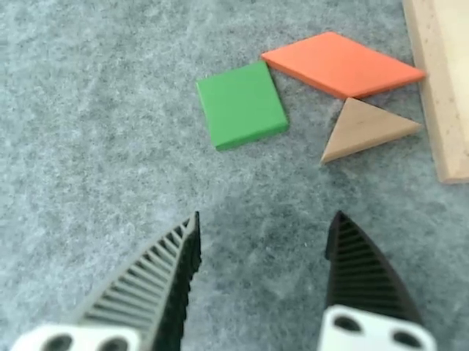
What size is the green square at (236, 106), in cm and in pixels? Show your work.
Real span ≈ 3.3 cm
Edges: (205, 116), (278, 94)
Span in the image = √((278 − 205)² + (116 − 94)²) = 76 px
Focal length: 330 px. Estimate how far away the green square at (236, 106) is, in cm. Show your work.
Distance = focal length × real span ÷ span in the image = 330 × 3.3 ÷ 76 = 14.3 cm
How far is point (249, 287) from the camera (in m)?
0.133
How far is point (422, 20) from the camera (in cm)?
14.6
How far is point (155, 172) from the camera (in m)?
0.146
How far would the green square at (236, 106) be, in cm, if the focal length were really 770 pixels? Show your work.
Distance = focal length × real span ÷ span in the image = 770 × 3.3 ÷ 76 = 33.4 cm
